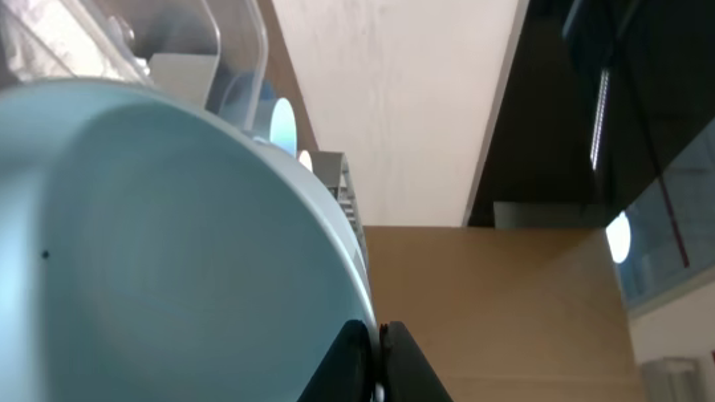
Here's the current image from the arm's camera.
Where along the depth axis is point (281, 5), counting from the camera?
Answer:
61.2 centimetres
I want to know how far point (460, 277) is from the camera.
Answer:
124.5 centimetres
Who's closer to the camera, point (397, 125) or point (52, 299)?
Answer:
Point (52, 299)
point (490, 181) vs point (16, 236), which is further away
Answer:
Point (490, 181)
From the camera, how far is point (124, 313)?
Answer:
13.7 centimetres
